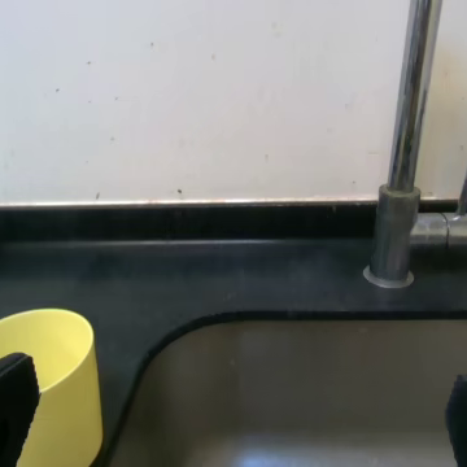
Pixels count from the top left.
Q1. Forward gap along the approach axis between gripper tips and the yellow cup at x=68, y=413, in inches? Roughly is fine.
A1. 3 inches

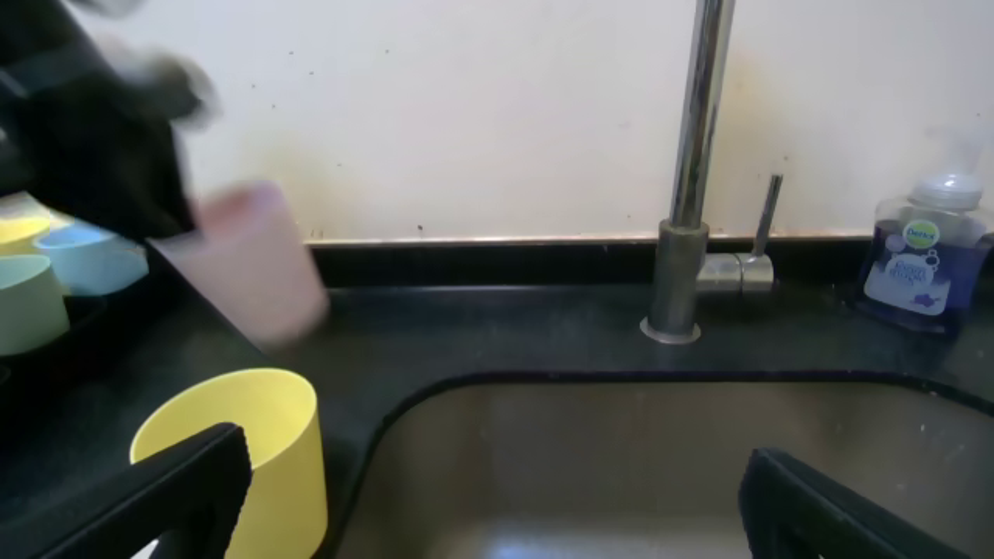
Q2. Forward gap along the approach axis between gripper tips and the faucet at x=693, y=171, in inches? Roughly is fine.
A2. 12 inches

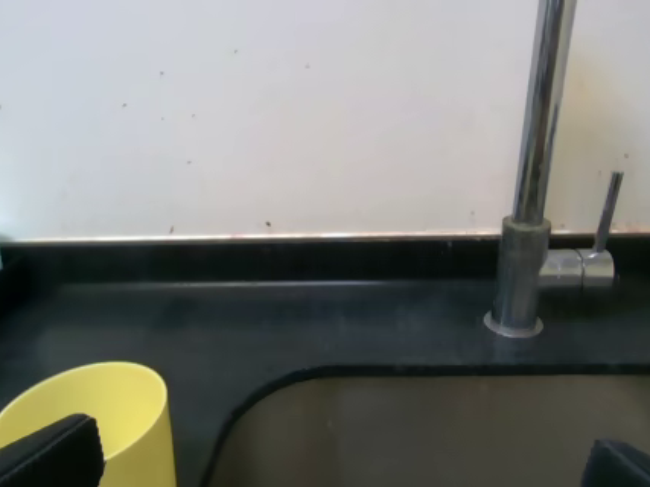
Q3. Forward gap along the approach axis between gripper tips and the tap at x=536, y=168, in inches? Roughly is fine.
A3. 12 inches

